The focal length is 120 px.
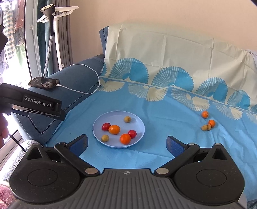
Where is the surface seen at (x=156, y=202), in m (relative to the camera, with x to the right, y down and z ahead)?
(0.012, 0.038, 0.036)

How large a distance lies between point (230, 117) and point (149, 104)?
50.4 cm

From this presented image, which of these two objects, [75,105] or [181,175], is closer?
[181,175]

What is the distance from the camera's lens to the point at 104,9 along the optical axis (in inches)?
28.08

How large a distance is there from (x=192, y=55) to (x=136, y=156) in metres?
0.65

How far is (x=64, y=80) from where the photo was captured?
484 millimetres

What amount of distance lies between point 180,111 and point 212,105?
0.26 m

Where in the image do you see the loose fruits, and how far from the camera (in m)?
[208,125], 0.453 m

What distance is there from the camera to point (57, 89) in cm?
42.8

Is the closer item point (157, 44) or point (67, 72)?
point (67, 72)

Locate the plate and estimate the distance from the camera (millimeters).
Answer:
[119, 115], 511 millimeters

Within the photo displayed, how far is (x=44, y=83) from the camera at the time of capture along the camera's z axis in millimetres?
409

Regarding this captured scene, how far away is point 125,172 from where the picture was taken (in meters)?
0.06

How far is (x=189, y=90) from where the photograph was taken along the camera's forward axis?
636mm

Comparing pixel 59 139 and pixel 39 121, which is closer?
pixel 39 121

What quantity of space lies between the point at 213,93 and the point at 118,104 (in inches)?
23.57

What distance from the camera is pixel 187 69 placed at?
646 millimetres

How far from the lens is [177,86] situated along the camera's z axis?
2.181 feet

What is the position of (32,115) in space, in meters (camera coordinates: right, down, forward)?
(-0.322, 0.026, 0.316)
